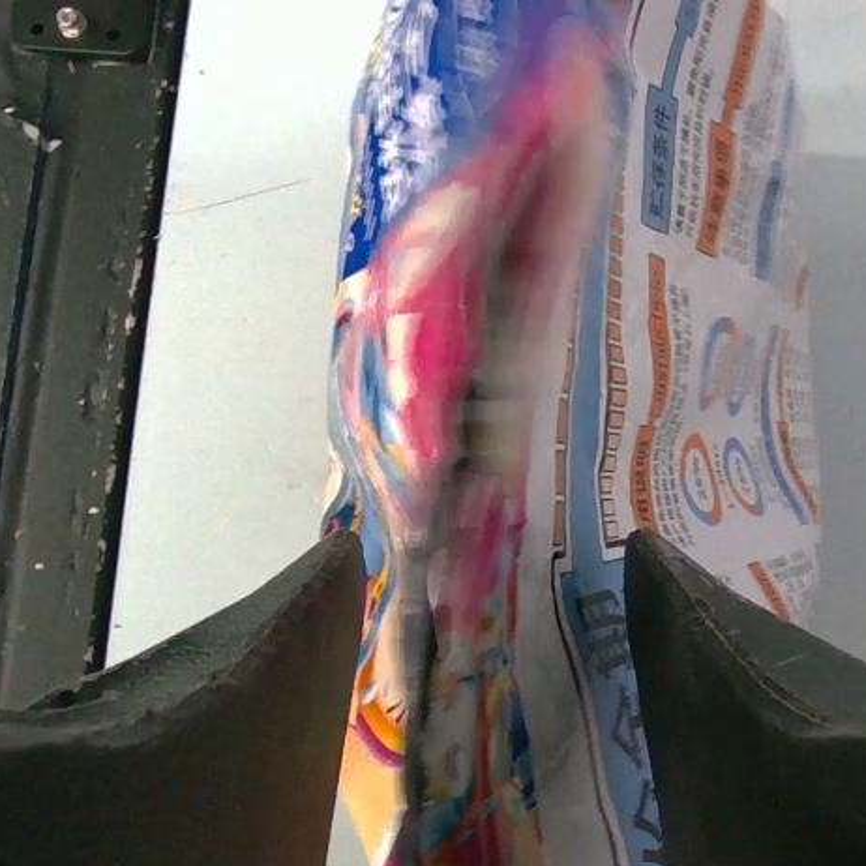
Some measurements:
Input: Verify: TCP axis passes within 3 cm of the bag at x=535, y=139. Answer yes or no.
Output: no
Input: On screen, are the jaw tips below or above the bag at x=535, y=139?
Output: below
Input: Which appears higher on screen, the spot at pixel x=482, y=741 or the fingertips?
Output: the fingertips
